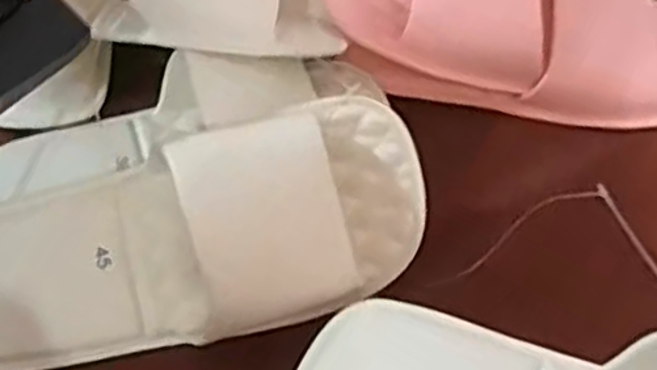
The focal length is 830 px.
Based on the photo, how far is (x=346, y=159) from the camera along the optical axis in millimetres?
410

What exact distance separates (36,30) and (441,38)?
0.786ft

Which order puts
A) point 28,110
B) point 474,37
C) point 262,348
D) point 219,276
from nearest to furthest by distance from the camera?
point 219,276
point 262,348
point 28,110
point 474,37

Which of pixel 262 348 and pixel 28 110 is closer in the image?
pixel 262 348

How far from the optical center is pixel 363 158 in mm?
409

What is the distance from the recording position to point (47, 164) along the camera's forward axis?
1.457 feet

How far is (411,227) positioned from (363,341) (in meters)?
0.067

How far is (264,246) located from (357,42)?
0.167 m

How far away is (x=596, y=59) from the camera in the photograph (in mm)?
502

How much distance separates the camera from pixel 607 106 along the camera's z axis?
50.7 centimetres

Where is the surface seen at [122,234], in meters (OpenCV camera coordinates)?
(-0.101, 0.024, 0.399)

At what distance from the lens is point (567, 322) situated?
0.440 metres

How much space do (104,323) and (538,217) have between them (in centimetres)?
24.0

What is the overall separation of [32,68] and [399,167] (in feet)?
0.588

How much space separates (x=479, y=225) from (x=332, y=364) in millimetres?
146

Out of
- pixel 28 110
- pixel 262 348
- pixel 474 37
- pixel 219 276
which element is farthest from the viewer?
pixel 474 37

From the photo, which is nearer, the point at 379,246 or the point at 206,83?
the point at 379,246

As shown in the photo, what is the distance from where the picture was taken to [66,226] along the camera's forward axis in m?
0.395

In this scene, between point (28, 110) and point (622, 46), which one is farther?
point (622, 46)

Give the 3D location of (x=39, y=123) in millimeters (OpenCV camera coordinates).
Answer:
(-163, -34, 452)

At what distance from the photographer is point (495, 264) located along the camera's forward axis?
452 mm

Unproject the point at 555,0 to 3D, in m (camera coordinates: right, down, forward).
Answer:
(0.134, -0.110, 0.504)

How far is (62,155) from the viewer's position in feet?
1.475
